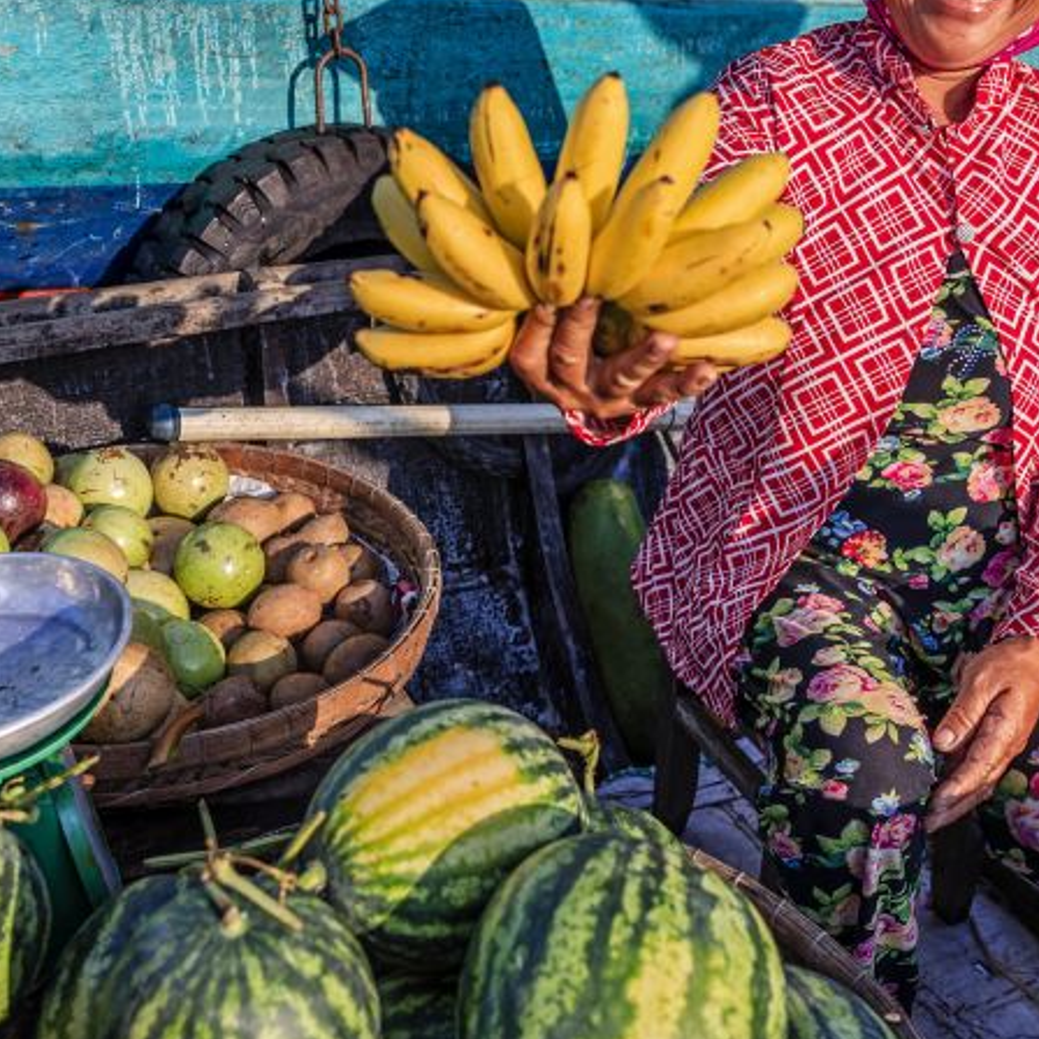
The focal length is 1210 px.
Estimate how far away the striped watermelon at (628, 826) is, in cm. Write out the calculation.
Edge pixels: (587, 818), (678, 839)
Physical size ≈ 9.9 cm
Size in the image = √((678 - 587)² + (839 - 818)²) = 93 px
Depth = focal length × physical size / size in the image = 1210 × 9.9 / 93 = 128.8 cm
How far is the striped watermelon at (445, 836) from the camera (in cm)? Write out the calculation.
Edge pixels: (532, 720), (348, 925)
Physical size ≈ 27.6 cm
Size in the image = √((532 - 348)² + (925 - 720)²) = 275 px
Depth = focal length × physical size / size in the image = 1210 × 27.6 / 275 = 121.4 cm
